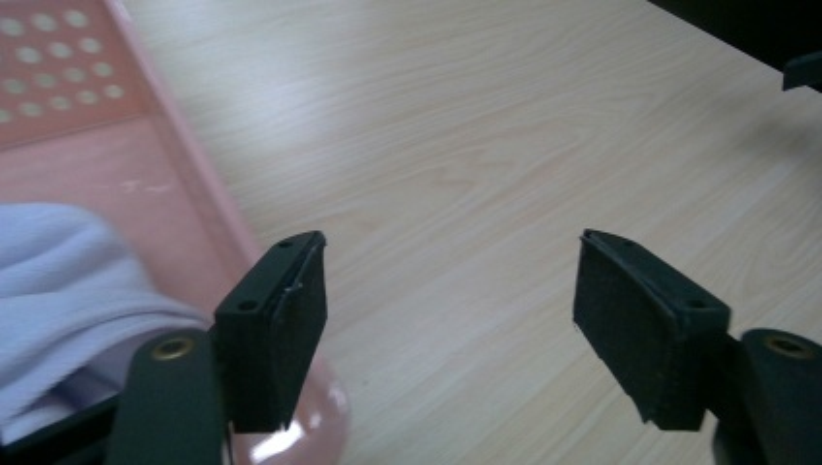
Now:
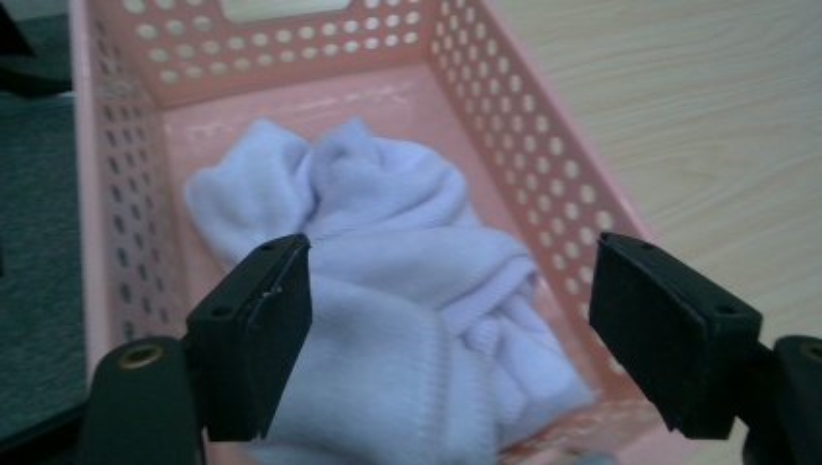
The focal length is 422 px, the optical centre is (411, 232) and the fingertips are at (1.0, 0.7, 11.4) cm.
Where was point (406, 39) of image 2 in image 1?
[109, 94]
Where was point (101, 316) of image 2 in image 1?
out of view
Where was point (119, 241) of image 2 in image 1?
out of view
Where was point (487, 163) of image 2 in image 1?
[198, 212]
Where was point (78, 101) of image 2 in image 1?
out of view
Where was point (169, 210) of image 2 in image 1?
out of view
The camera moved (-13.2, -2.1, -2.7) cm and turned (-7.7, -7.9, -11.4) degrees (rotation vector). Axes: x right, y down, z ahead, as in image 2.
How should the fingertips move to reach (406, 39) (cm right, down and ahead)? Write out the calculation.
In image 1: (109, 94)
Lens distortion: small
Corrected for the turn = (109, 94) rotated by (7.7, 7.9, 11.4) degrees = (211, -9)
Disparity in x = 211 − 406 = -195 px
Pixels from centre = 211 − 411 = -200 px
Depth = (focal length × move right − pixels from centre × move ahead) / disparity = (422 × (-13.2) − (-200) × (-2.7)) / (-195) = (-5570.4 − 540) / (-195) = -6110.4 / (-195) = 31.3 cm
Right of the camera = (x − centre x) × depth / focal length = (406 − 411) × 31.3 / 422 = -0.4 cm
Down from the camera = (y − centre y) × depth / focal length = (39 − 232) × 31.3 / 422 = -14.3 cm
From the fingertips = (right, down, depth) − fingertips = (-0.4, -14.3, 31.3) − (1.0, 0.7, 11.4) = (-1.4, -15.0, 19.9) cm
Between the fingers? no
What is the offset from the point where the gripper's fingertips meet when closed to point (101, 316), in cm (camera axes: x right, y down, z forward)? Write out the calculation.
In image 1: out of view, so can't triangulate
Estimated depth ≈ 13.8 cm
Right of the camera = (x − centre x) × depth / focal length = (101 − 411) × 13.8 / 422 = -10.1 cm
Down from the camera = (y − centre y) × depth / focal length = (316 − 232) × 13.8 / 422 = 2.7 cm
From the fingertips = (right, down, depth) − fingertips = (-10.1, 2.7, 13.8) − (1.0, 0.7, 11.4) = (-11.1, 2.0, 2.4) cm
Between the fingers? no
